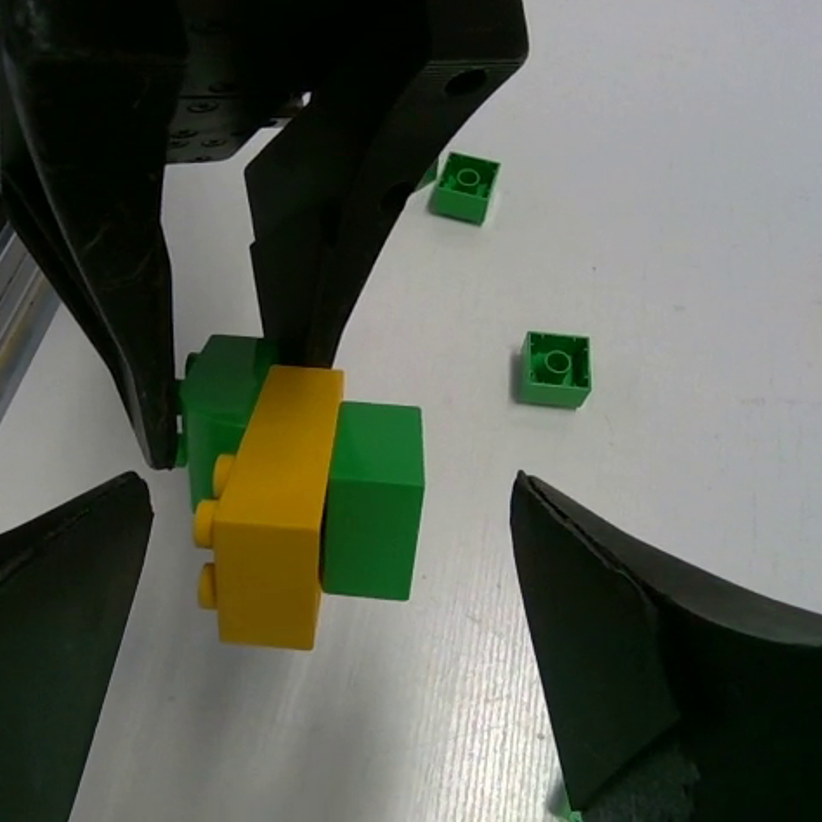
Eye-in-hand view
1. I'm about to grab the dark green lego at (x=555, y=366). How wide is it (cm)? Roughly is fine.
4
2. Before I do anything, I need to know how wide the yellow lego at (x=262, y=522) is. (in cm) Roughly is fine.
2
3. Ranking the yellow lego at (x=262, y=522) and the dark green lego at (x=555, y=366) by distance from the camera, which comes out farther?
dark green lego
4. I want to know how far the yellow lego at (x=262, y=522) is from the dark green lego at (x=555, y=366). (in cm) Roughly is fine.
26
